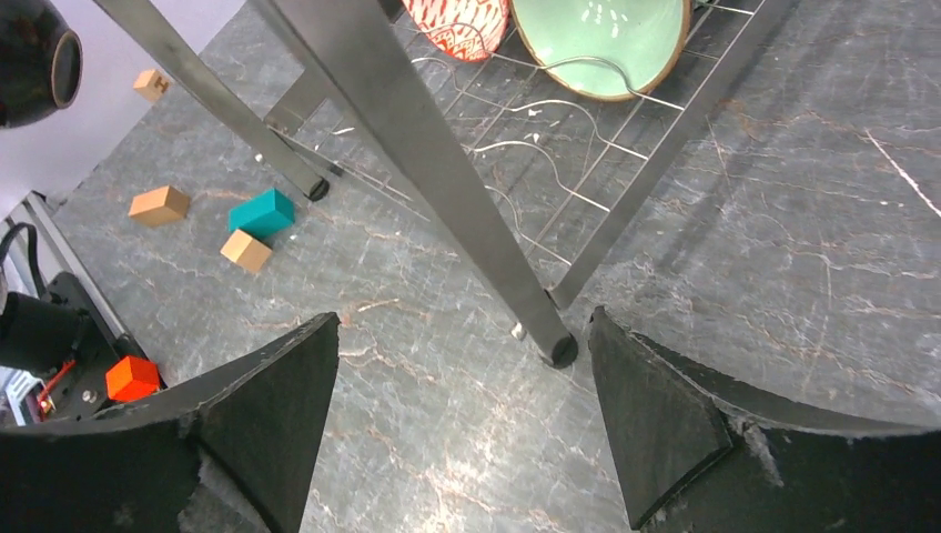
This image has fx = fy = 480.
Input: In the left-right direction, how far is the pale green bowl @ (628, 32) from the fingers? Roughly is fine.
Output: Right 10 cm.
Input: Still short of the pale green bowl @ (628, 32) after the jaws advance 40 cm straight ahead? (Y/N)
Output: N.
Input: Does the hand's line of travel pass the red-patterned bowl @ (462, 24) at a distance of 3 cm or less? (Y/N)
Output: N.
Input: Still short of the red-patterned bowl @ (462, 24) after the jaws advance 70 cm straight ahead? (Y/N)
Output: N.
